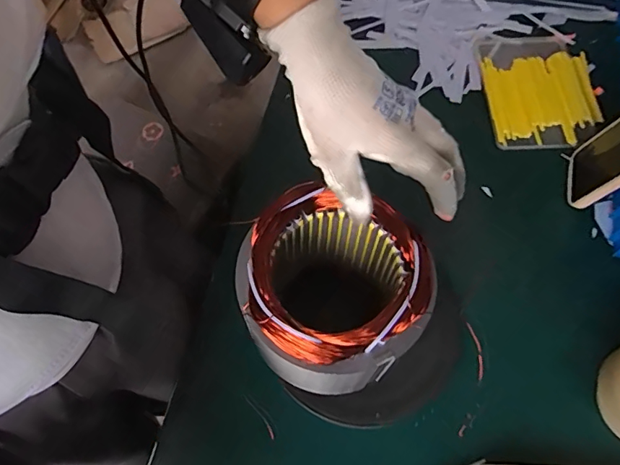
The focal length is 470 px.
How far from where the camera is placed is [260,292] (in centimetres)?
34.4

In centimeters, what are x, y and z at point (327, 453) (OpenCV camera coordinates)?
(1.6, 21.4, 46.2)

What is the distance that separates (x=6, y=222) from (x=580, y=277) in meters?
0.54

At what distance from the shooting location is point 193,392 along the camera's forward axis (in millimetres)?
501

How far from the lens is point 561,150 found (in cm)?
61.0

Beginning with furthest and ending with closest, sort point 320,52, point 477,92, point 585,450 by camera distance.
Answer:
point 477,92 → point 585,450 → point 320,52

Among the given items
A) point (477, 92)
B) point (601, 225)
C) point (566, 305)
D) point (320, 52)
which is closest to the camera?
point (320, 52)

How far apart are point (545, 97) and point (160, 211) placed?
1.664 feet

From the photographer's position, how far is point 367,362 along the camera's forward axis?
0.35m

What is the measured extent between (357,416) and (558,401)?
19.0 centimetres

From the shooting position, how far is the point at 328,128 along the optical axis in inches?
11.92

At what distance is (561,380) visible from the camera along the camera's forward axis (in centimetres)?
48.0

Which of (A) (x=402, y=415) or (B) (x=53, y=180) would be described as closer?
(B) (x=53, y=180)

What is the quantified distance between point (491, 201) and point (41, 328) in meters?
0.49

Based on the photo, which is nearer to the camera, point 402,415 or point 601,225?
point 402,415

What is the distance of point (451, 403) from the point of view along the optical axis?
18.56 inches

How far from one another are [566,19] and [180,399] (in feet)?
2.39

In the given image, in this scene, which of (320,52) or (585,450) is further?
(585,450)

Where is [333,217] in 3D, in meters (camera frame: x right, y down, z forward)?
(0.020, -0.013, 0.408)

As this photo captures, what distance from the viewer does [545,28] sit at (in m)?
0.71

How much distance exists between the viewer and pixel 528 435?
45.3 centimetres

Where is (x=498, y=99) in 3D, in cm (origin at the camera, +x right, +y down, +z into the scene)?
(24.5, -17.5, 64.3)

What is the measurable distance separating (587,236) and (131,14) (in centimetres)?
198.0
